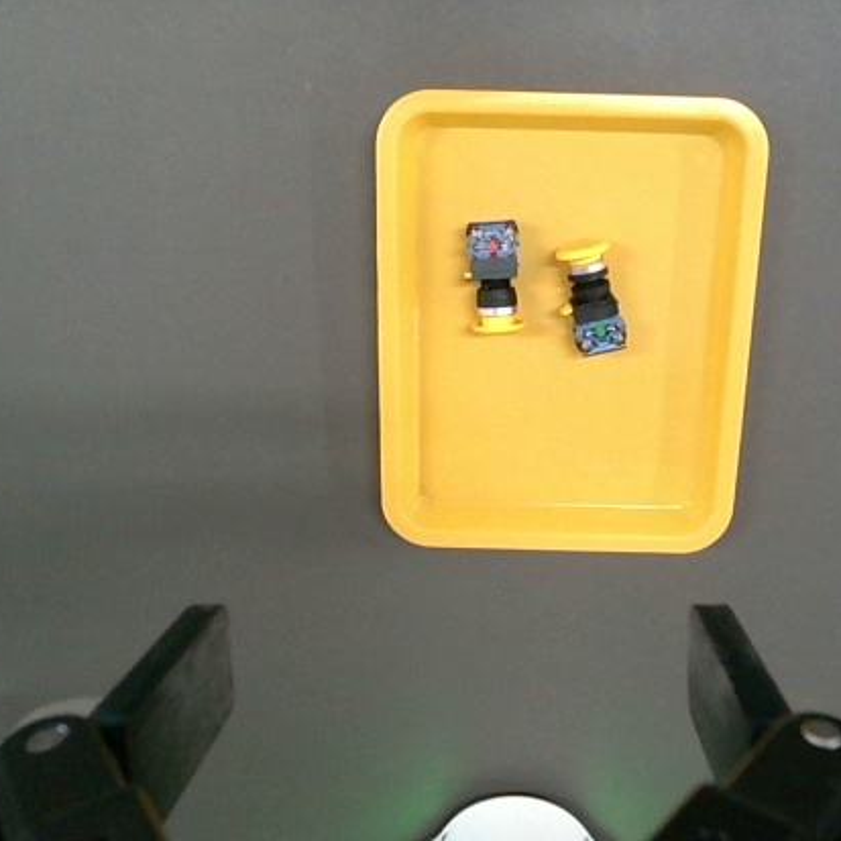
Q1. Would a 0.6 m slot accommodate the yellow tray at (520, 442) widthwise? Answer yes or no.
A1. yes

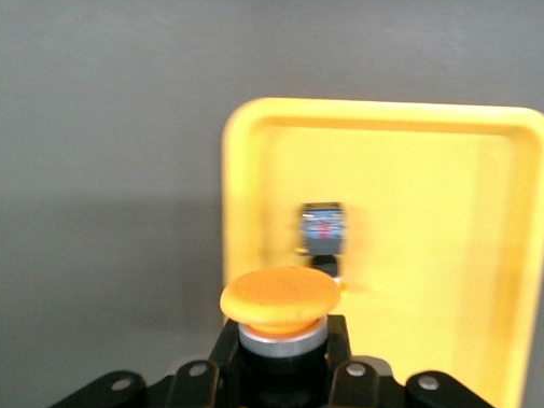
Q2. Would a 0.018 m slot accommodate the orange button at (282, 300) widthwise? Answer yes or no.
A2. no

